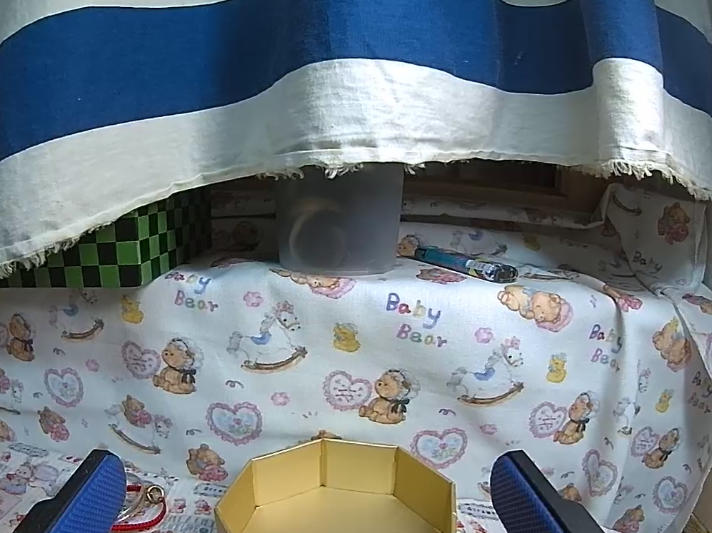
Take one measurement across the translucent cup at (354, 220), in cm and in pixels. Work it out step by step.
True size ≈ 7.5 cm
Endpoints: (276, 222), (399, 219)
Size in the image = √((399 − 276)² + (222 − 219)²) = 123 px
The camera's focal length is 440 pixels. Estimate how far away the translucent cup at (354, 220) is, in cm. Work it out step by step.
Depth = focal length × true size / size in the image = 440 × 7.5 / 123 = 26.8 cm
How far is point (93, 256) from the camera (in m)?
0.229
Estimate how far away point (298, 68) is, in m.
0.170
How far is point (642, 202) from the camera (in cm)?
27.8
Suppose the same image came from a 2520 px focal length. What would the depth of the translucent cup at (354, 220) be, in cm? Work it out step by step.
Depth = focal length × true size / size in the image = 2520 × 7.5 / 123 = 153.7 cm
